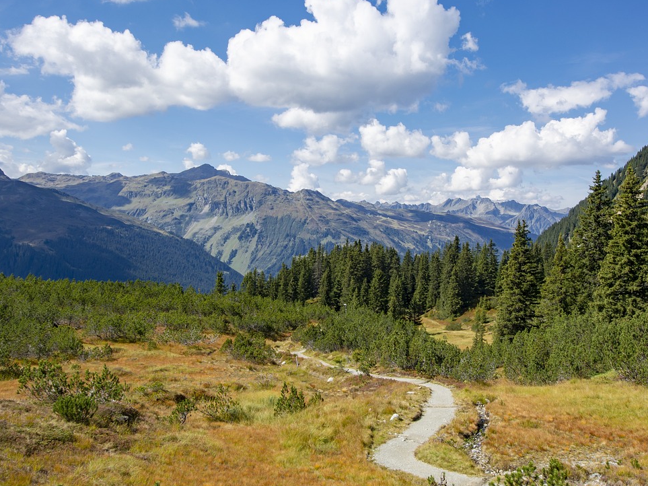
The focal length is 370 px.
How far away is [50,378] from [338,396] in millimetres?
17601

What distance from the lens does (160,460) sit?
13.2 meters

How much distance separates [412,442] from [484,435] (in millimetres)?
3300

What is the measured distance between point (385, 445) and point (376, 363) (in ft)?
82.3

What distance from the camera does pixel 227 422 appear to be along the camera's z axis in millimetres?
20158

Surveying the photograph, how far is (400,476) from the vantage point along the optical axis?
519 inches

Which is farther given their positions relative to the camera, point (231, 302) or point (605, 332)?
point (231, 302)

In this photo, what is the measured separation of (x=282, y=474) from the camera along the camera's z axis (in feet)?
43.6

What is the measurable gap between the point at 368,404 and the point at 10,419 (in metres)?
16.6

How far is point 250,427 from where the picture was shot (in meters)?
19.3

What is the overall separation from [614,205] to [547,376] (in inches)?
840

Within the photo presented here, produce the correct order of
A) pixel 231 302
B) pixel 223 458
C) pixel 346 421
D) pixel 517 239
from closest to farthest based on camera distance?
pixel 223 458, pixel 346 421, pixel 517 239, pixel 231 302

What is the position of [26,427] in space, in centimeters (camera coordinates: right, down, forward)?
(-977, 608, 1315)

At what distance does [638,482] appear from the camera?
33.9 feet

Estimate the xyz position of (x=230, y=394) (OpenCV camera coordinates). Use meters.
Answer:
(-6.47, 10.64, 27.13)

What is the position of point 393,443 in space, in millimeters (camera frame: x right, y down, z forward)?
(3202, 9010, 17038)

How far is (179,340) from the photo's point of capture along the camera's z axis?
54.1 m

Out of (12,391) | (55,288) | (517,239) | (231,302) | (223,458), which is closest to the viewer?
(223,458)

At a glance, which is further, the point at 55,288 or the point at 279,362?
the point at 55,288

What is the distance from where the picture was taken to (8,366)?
1172 inches

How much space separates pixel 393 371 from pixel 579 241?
27.1 metres

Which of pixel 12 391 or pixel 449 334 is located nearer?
pixel 12 391

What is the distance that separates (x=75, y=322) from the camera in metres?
55.7
